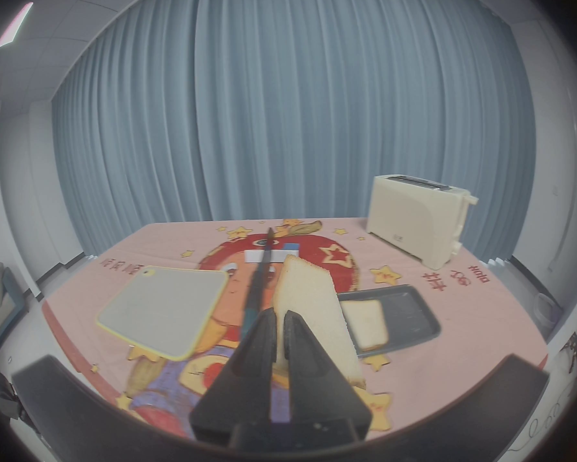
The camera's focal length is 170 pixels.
Judging from the image, how far is the surface at [194, 240] from the dark tray at [410, 315]? Reply in plain English.
Answer:
Taking depth into account, the surface at [194, 240] and the dark tray at [410, 315] are 55.7 cm apart.
Quick one: depth of the dark tray at [410, 315]? Reply in plain English.
Answer:
The distance from the camera to the dark tray at [410, 315] is 20.9 cm.
Looking at this photo, what's the depth of the surface at [202, 246]? Reply in plain English.
Answer:
The z-distance from the camera to the surface at [202, 246] is 44.5 cm.
How far back is the surface at [164, 201] relative to the surface at [231, 232], as seen by the camera? Reply in plain English.
Answer:
The camera's distance to the surface at [164, 201] is greater than its distance to the surface at [231, 232] by 62.8 cm.
please estimate depth for the surface at [404, 154]
Reply in plain English.
Answer:
Relative to the camera, the surface at [404, 154] sits at a depth of 86.9 cm.
